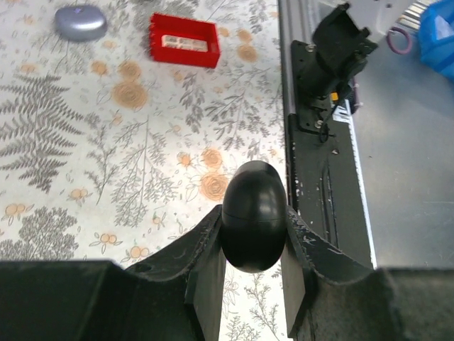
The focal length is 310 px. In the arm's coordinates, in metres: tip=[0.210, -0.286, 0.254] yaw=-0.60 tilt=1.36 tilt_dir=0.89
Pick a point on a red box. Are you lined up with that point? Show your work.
Red box: pixel (167, 25)
Going straight down, the gripper lands at: (253, 212)
Error right in the image ≈ -0.068 m
Error up in the image ≈ 0.364 m
Image right, in the arm's axes = (cos(yaw), sin(yaw)) = (cos(-0.60), sin(-0.60)) = (0.825, -0.565)
Image up, in the arm's axes = (-sin(yaw), cos(yaw)) = (0.565, 0.825)
Move = error right · image right + error up · image up = -0.068 · (0.825, -0.565) + 0.364 · (0.565, 0.825) = (0.150, 0.339) m
New position = tip + move = (0.210, -0.286) + (0.150, 0.339) = (0.360, 0.053) m
Distance to move = √(0.150² + 0.339²) = 0.371 m
Lined up (within 0.02 m)? 0.371 ≥ 0.02, so no
